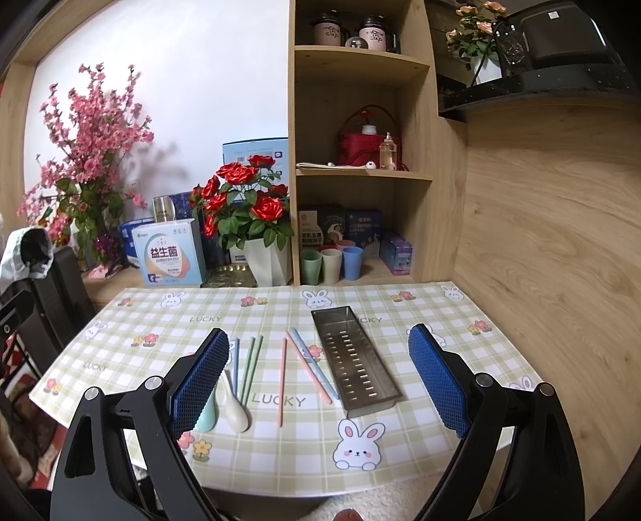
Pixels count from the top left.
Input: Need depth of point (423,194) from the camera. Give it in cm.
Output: 73.0 cm or so.
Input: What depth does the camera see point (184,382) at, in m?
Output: About 0.072 m.
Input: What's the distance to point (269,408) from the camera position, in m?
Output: About 0.365 m from the camera.
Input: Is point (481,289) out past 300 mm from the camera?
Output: yes
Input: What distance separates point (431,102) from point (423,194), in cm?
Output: I'd say 30.9 cm.
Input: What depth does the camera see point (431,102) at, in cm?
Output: It's roughly 57.3 cm from the lens.
